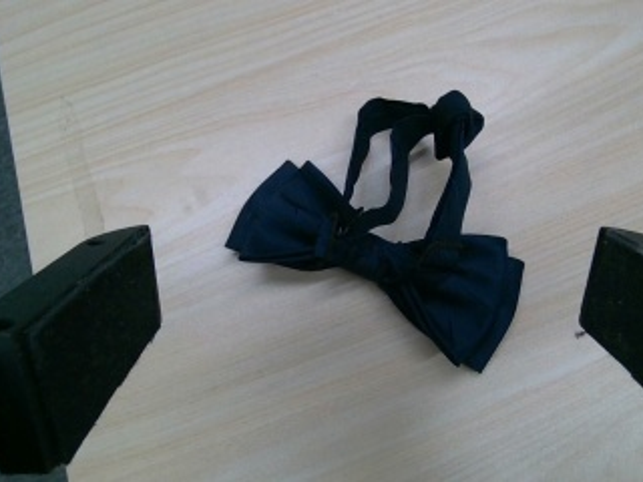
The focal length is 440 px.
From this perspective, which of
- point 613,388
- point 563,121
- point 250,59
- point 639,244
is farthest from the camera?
point 250,59

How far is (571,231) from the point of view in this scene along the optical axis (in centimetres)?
18.0

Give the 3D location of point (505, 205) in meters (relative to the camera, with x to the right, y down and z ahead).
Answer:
(0.080, -0.015, 0.187)

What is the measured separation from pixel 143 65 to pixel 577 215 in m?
0.225

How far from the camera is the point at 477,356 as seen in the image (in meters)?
0.166

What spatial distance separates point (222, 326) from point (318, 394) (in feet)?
0.164

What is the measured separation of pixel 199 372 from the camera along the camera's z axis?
7.21 inches

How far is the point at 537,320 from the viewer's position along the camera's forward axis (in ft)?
0.564

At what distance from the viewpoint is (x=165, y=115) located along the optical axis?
0.727 ft

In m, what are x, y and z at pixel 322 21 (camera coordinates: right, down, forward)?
(0.001, -0.115, 0.227)

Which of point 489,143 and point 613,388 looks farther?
point 489,143

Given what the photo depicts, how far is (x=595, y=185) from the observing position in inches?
7.27

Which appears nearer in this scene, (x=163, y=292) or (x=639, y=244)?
(x=639, y=244)

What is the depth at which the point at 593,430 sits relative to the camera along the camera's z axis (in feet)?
0.519

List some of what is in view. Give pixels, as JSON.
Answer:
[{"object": "dark navy bow tie", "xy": [386, 266]}]

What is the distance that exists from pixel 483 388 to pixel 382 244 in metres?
0.069

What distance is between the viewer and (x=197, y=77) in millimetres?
226

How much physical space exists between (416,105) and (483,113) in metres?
0.036
